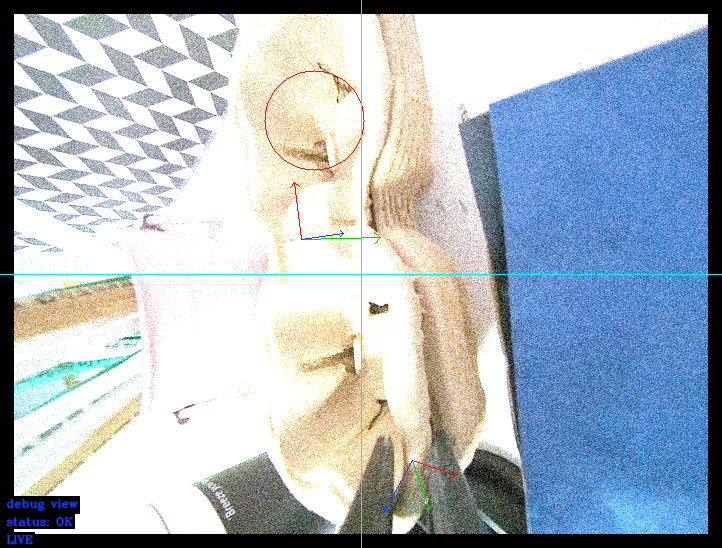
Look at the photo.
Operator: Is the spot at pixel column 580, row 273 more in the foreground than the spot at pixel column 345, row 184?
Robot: Yes
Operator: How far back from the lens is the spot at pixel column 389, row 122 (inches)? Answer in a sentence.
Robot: From the lens, the spot at pixel column 389, row 122 is about 4.3 inches away.
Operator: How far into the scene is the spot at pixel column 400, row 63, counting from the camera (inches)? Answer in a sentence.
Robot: Relative to the camera, the spot at pixel column 400, row 63 sits at a depth of 4.3 inches.
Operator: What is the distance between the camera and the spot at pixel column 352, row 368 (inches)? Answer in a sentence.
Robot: Measured from the camera, the spot at pixel column 352, row 368 is 6.3 inches away.
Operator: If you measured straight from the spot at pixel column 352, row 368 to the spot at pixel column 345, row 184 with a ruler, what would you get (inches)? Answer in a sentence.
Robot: The distance from the spot at pixel column 352, row 368 to the spot at pixel column 345, row 184 is 3.6 inches.
